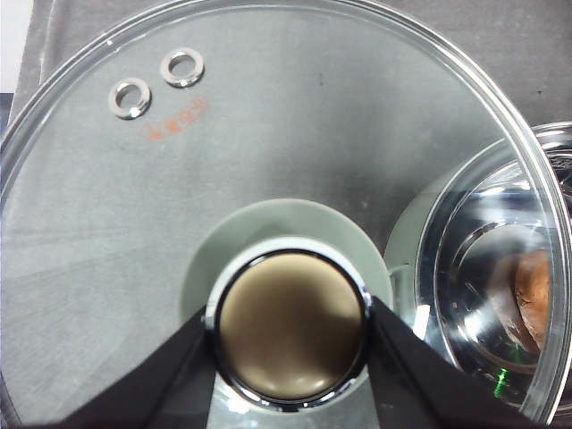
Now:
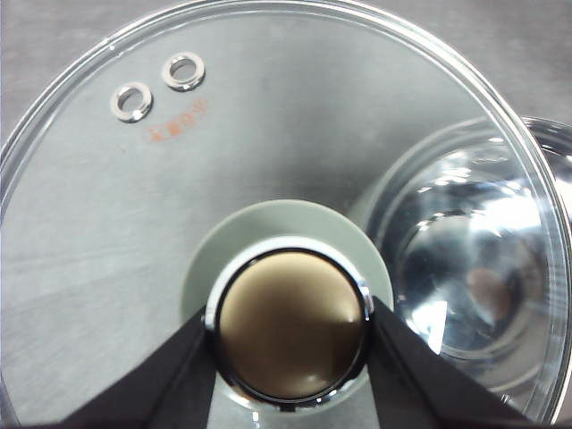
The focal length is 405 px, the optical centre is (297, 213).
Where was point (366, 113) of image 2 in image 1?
[424, 112]
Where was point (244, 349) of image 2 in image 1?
moved
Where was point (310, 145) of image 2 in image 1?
[364, 143]
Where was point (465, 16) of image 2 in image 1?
[532, 16]
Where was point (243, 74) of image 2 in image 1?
[299, 70]
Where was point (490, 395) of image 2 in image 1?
on the gripper
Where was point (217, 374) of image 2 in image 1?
on the gripper
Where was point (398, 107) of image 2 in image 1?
[457, 108]
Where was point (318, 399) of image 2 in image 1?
moved
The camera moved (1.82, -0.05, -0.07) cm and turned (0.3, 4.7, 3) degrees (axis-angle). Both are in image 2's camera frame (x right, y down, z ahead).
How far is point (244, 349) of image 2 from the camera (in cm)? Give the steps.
Same point in image 1: it moved, so can't triangulate
Depth by eye ≈ 10.5 cm
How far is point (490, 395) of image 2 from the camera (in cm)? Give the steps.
Same point in image 1: it moves with the camera, so can't triangulate
Depth by eye ≈ 7.5 cm
